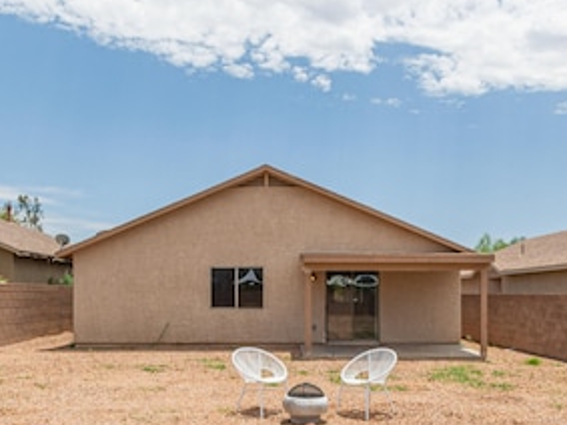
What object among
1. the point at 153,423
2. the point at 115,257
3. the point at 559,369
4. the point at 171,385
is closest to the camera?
the point at 153,423

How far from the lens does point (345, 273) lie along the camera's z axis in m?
17.9

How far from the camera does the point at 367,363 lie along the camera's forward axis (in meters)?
8.47

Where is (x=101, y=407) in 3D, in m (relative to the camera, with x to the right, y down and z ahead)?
(-2.73, 2.93, 8.37)

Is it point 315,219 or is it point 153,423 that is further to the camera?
point 315,219

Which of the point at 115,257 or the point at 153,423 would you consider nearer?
the point at 153,423

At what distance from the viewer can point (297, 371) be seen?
481 inches

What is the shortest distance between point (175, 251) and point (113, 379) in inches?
264

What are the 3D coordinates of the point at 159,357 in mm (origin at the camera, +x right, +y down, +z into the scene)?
(-3208, 3774, 14623)

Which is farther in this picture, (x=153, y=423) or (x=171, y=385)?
(x=171, y=385)

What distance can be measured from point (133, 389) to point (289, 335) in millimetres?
7844

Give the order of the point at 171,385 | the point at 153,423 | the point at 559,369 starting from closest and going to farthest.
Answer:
the point at 153,423, the point at 171,385, the point at 559,369

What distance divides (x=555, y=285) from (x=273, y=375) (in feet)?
56.3

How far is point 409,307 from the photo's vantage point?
17.9 m

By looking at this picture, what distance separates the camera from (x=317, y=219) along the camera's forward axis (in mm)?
17743

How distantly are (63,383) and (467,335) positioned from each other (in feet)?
51.9

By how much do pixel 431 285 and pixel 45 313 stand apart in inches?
530

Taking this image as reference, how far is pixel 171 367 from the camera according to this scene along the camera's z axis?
42.4 ft

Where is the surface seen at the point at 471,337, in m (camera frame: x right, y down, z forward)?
(6.93, 4.69, 21.28)

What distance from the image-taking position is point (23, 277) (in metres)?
23.3

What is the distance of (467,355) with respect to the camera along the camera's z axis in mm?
15246

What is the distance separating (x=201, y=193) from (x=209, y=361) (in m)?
5.43

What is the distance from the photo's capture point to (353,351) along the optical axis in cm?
1590
